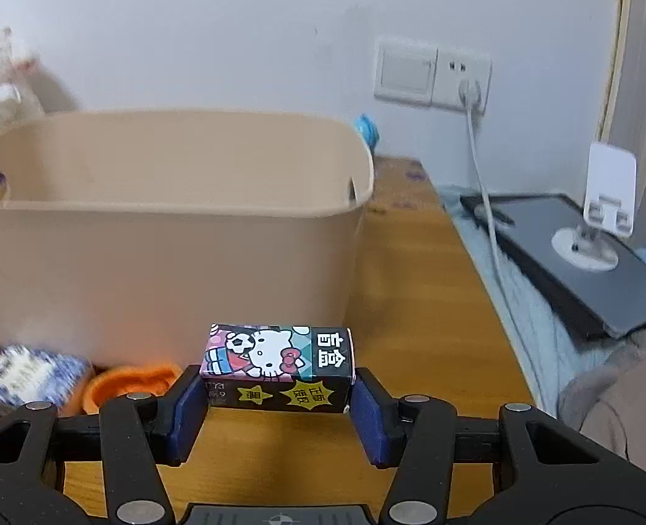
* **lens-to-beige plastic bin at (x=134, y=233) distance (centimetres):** 19.3
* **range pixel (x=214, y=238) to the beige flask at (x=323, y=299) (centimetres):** not in this picture
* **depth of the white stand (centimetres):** 53.8
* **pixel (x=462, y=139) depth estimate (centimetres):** 67.7
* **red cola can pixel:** not in view
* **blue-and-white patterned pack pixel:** (x=29, y=375)
